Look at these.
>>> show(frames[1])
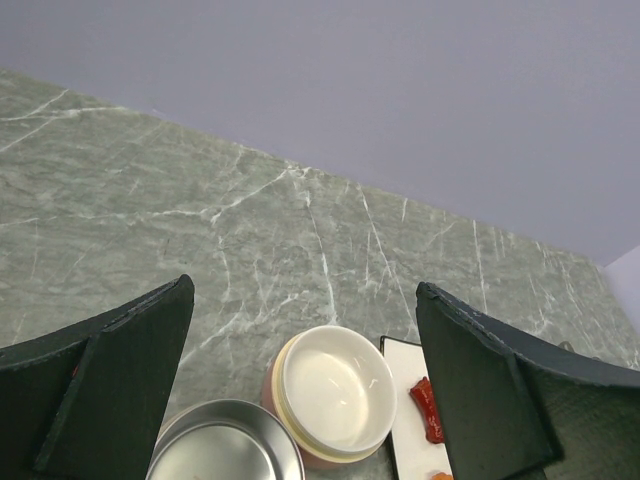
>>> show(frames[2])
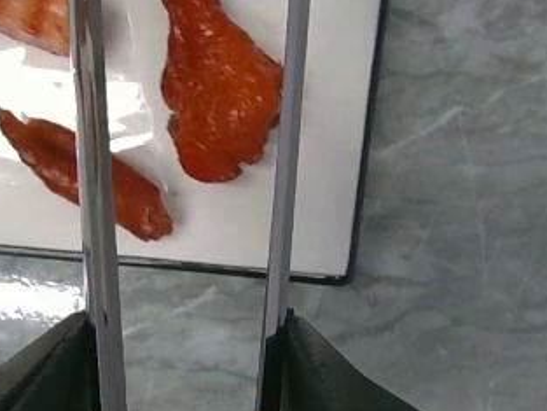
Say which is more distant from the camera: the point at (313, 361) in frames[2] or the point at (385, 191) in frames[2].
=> That's the point at (385, 191) in frames[2].
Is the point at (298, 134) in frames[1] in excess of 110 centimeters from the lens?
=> No.
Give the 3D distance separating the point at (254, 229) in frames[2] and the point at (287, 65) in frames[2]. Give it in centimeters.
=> That's roughly 5.3 centimeters.
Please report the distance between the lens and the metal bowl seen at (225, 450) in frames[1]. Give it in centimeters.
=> About 30.5 centimeters.
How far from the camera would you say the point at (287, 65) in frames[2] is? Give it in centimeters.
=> It's 21.9 centimeters away.
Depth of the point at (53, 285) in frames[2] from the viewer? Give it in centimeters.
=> Around 24.0 centimeters.
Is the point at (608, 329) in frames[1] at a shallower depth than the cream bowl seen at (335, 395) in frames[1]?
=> No.
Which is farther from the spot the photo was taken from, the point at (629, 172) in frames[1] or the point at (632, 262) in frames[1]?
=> It's the point at (632, 262) in frames[1].
